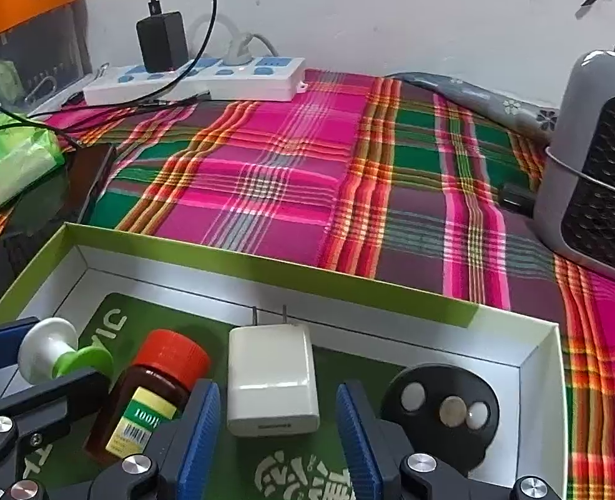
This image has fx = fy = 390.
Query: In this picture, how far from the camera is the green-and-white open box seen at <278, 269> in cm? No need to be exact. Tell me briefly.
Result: Roughly 15cm.
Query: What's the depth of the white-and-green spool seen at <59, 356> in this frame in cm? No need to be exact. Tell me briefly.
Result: The camera is 12cm from the white-and-green spool seen at <59, 356>.
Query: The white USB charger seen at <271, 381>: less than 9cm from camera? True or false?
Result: false
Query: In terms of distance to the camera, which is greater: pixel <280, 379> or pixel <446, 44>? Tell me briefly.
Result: Pixel <446, 44> lies farther out.
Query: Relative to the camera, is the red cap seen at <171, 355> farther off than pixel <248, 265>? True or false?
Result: false
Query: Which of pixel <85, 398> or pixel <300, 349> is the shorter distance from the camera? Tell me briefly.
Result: Pixel <85, 398> is the nearer one.
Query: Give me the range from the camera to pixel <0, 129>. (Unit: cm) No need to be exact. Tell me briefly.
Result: 25cm or so.
